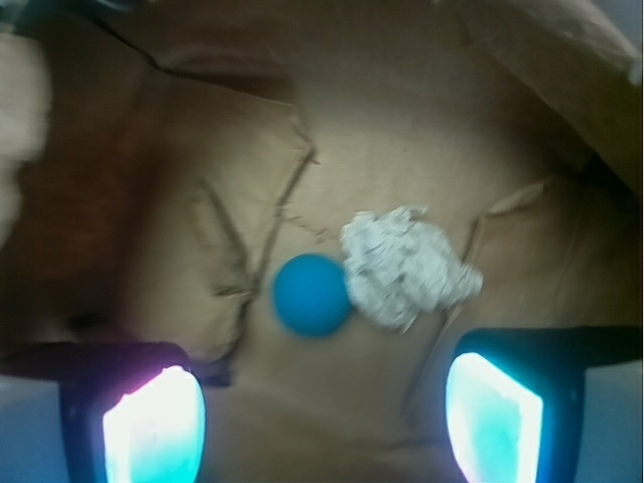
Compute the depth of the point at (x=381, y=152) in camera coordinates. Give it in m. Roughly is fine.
0.18 m
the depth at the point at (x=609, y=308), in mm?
149 mm
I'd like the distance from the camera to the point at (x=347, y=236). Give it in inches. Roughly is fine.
6 in
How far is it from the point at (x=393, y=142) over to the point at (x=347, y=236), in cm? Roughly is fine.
6 cm
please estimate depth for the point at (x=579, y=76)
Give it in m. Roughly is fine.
0.10 m
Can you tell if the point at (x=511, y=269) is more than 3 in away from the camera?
Yes
